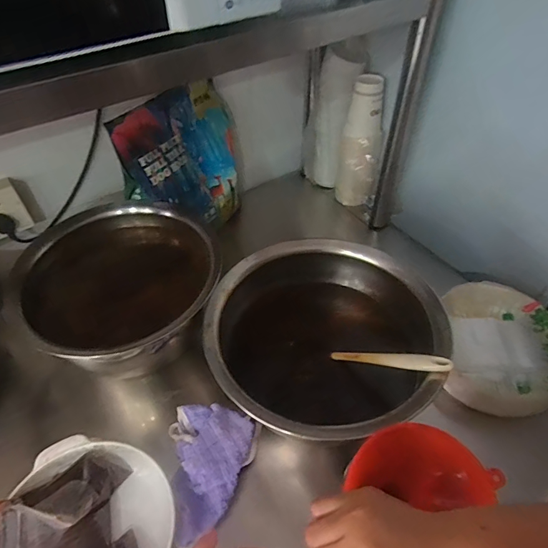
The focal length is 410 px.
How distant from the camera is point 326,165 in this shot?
3.119 ft

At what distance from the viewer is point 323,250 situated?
2.125 feet

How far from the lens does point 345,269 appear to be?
65.0 centimetres

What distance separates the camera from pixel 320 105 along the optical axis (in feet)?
2.88

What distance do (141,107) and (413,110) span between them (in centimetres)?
48.5

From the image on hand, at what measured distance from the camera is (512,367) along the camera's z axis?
25.48 inches

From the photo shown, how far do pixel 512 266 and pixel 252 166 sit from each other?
62.6 centimetres

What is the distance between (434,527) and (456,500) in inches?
7.87

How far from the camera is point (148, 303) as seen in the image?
0.62 m

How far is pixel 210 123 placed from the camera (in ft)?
2.58

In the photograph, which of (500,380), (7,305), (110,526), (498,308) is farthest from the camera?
(498,308)

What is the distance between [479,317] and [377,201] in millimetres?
303

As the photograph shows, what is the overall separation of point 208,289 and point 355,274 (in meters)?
0.23

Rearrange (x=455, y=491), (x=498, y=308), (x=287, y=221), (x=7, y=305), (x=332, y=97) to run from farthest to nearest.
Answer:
(x=287, y=221)
(x=332, y=97)
(x=498, y=308)
(x=7, y=305)
(x=455, y=491)

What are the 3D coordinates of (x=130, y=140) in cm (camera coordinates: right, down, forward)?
(-23.5, -21.9, 66.9)

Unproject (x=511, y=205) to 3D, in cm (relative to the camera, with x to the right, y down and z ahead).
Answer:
(40.5, -11.7, 71.1)

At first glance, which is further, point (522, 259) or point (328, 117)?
point (328, 117)

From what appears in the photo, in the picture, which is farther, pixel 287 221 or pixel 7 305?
pixel 287 221

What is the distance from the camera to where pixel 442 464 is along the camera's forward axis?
17.93 inches

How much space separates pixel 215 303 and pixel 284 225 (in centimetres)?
60.5

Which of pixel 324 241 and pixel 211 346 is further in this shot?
pixel 324 241

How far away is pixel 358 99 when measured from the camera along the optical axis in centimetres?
80.1

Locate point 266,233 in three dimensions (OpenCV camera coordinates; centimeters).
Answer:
(-2.1, -11.3, 115.5)
